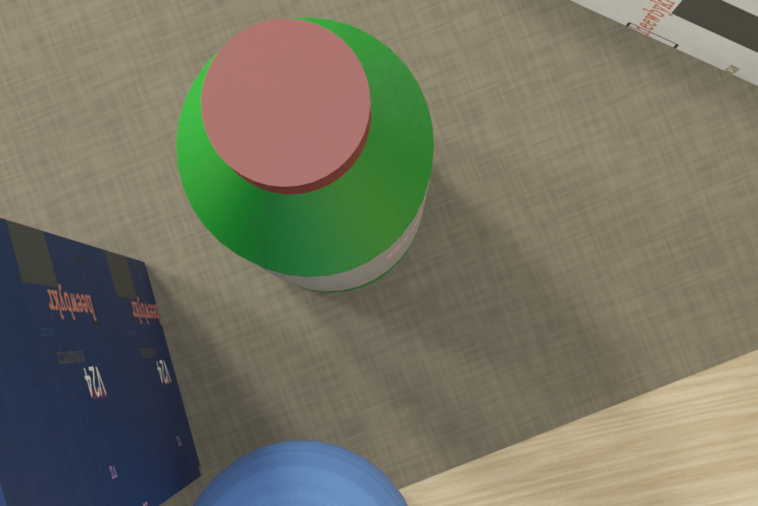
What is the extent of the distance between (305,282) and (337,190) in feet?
0.262

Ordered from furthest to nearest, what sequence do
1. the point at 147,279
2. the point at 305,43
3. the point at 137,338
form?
the point at 147,279
the point at 137,338
the point at 305,43

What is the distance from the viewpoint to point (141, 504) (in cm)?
30.9

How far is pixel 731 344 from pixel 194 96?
19.8 cm

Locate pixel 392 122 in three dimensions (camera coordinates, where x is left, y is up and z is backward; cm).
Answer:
(-0.3, 2.6, -26.9)

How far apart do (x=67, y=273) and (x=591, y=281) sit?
170mm

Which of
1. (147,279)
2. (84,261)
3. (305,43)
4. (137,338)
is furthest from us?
(147,279)

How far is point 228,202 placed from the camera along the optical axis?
0.890ft

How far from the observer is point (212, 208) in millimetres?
279

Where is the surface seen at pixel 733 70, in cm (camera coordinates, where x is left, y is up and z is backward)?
(-10.7, 5.5, -40.4)

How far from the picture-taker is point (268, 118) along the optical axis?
237mm

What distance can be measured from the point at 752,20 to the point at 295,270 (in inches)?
5.90

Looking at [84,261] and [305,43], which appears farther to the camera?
[84,261]

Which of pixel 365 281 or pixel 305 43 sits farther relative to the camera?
pixel 365 281

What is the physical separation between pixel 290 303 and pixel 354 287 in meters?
0.026

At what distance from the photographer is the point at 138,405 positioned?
337mm

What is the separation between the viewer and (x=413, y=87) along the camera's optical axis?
28.6 centimetres

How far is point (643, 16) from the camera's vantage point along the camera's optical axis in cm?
39.3

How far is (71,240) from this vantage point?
314mm

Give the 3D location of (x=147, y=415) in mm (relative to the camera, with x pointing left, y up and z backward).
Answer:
(59, -42, -344)

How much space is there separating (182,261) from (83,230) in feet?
0.104

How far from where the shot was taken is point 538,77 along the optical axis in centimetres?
41.0

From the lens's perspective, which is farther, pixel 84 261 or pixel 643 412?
pixel 643 412
